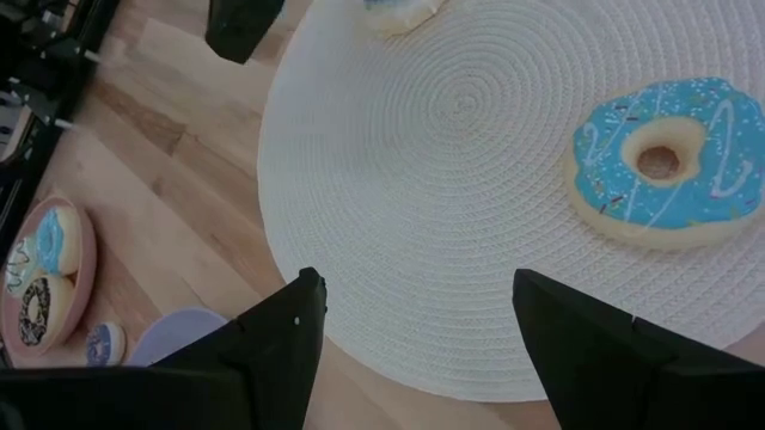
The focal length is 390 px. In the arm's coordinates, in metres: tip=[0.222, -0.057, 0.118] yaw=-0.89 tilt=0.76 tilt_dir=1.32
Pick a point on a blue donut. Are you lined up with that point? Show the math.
Blue donut: at (663, 161)
Going straight down, the gripper lands at: (516, 293)
Gap right in the picture ~ 0.076 m
Gap up in the picture ~ 0.064 m
Picture right, in the arm's axes = (cos(yaw), sin(yaw)) = (cos(-0.89), sin(-0.89)) = (0.629, -0.777)
Picture up, in the arm's axes = (-sin(yaw), cos(yaw)) = (0.777, 0.629)
Move = gap right * picture right + gap up * picture up = 0.076 * (0.629, -0.777) + 0.064 * (0.777, 0.629) = (0.098, -0.019) m
New position = tip + move = (0.222, -0.057) + (0.098, -0.019) = (0.320, -0.076) m
Distance to move = sqrt(0.098**2 + (-0.019)**2) = 0.100 m
Lined up (within 0.02 m)? 0.100 >= 0.02, so no
